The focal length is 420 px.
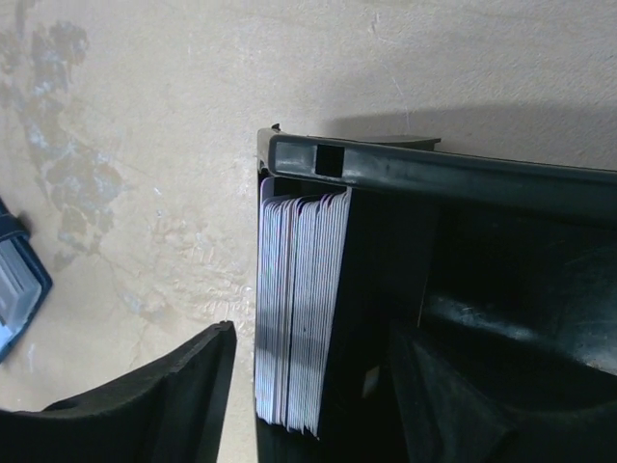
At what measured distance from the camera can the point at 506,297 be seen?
0.510 ft

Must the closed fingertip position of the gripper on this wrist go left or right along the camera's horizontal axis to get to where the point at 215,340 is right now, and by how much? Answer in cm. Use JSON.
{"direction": "left", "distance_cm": 2.8}

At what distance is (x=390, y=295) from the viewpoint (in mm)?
139

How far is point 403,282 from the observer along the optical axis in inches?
5.67

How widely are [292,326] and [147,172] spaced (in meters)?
0.156

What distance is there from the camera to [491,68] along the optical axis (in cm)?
14.4

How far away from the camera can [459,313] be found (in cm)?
16.5

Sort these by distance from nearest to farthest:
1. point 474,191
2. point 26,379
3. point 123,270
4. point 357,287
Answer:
point 474,191 → point 357,287 → point 123,270 → point 26,379

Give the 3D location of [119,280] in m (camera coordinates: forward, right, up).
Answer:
(0.279, -0.126, -0.032)

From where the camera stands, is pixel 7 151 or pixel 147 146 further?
pixel 7 151

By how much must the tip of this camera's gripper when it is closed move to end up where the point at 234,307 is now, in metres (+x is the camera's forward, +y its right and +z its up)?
(0.083, -0.042, -0.013)

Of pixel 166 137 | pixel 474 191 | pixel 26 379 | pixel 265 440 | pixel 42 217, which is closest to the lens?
pixel 474 191

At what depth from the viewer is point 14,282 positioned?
320mm

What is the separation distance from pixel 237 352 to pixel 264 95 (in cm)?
13.9

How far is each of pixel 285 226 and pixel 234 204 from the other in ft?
0.322

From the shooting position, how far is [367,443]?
0.488ft

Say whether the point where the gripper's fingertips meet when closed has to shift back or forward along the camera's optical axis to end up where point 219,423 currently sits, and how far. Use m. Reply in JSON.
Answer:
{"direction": "back", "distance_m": 0.031}

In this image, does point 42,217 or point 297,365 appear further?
point 42,217

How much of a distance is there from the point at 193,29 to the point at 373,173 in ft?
0.513

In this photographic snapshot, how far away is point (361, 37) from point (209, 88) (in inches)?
3.22

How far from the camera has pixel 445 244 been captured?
16.3 centimetres

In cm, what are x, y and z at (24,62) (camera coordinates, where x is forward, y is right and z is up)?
(28.0, -18.8, 11.2)

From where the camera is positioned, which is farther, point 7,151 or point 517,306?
point 7,151

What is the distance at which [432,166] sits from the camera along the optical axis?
0.088 m

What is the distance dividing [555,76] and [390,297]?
0.298 feet

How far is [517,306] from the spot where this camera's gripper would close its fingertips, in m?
0.077

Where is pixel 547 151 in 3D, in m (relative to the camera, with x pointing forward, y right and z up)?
(0.141, 0.082, 0.027)
